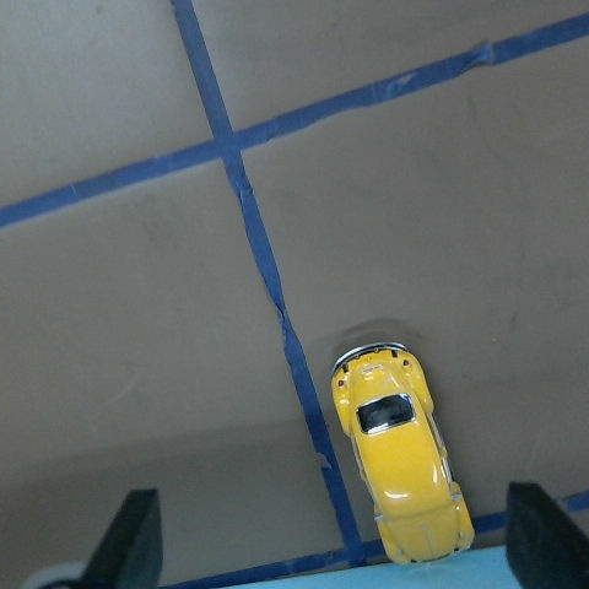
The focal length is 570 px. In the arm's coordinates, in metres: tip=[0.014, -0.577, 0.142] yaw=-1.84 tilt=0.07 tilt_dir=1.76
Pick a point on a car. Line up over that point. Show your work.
Car: pixel (398, 455)
Going straight down, the gripper lands at: (327, 363)
Error right in the picture ≈ 0.032 m
Error up in the picture ≈ -0.035 m
Picture right, in the arm's axes = (cos(yaw), sin(yaw)) = (cos(-1.84), sin(-1.84)) = (-0.266, -0.964)
Picture up, in the arm's axes = (-sin(yaw), cos(yaw)) = (0.964, -0.266)
Move = error right × picture right + error up × picture up = 0.032 × (-0.266, -0.964) + (-0.035) × (0.964, -0.266) = (-0.042, -0.022) m
New position = tip + move = (0.014, -0.577) + (-0.042, -0.022) = (-0.028, -0.599) m
Distance to move = √((-0.042)² + (-0.022)²) = 0.047 m
Lined up before moving (within 0.02 m)? 0.047 ≥ 0.02, so no
